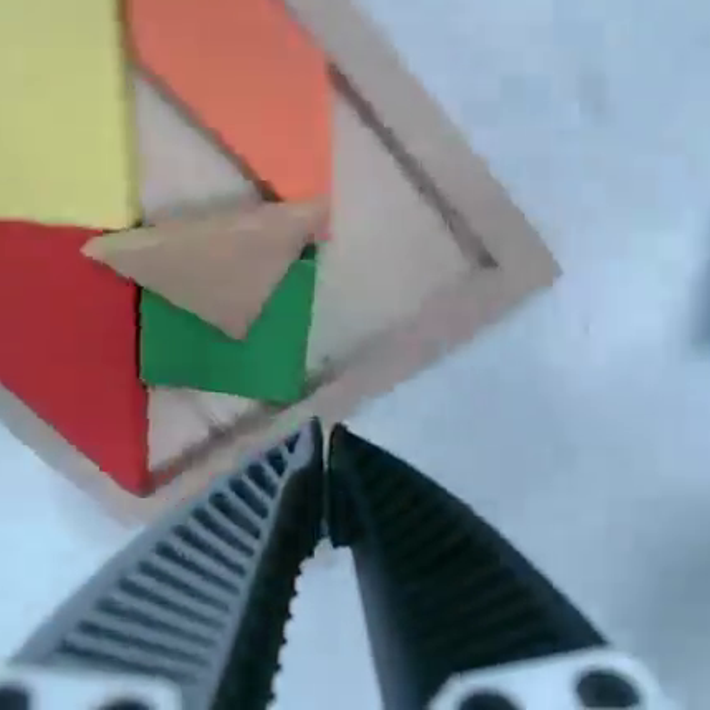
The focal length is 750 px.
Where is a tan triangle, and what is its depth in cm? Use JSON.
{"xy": [209, 260], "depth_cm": 14.9}
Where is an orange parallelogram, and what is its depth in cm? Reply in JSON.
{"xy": [227, 57], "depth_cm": 13.2}
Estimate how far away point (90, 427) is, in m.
0.169
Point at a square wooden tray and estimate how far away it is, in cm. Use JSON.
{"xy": [475, 270], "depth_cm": 15.5}
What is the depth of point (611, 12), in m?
0.137
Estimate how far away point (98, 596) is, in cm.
8.7
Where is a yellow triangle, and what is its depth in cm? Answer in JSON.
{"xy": [4, 100], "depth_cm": 13.6}
